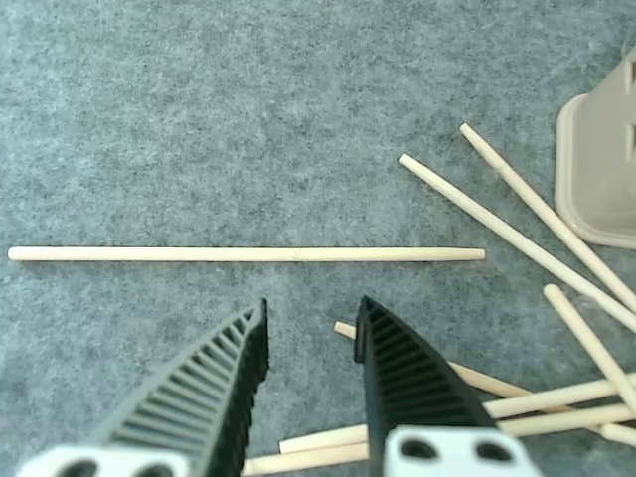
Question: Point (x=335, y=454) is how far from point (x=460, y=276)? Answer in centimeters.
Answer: Best guess: 7.9 centimetres.

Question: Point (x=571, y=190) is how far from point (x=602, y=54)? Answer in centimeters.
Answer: Best guess: 6.8 centimetres.

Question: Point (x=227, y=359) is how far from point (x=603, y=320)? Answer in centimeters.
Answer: Best guess: 14.3 centimetres.

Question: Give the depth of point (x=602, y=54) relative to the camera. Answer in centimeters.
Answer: 19.2 centimetres, roughly.

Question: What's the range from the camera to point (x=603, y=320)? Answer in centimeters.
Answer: Estimated at 16.7 centimetres.

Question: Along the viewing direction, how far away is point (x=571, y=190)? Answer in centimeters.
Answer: It's roughly 17.2 centimetres from the lens.

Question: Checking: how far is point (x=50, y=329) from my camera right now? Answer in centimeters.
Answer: The depth is 17.3 centimetres.

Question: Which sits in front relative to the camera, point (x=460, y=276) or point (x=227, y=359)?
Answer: Closer: point (x=227, y=359)

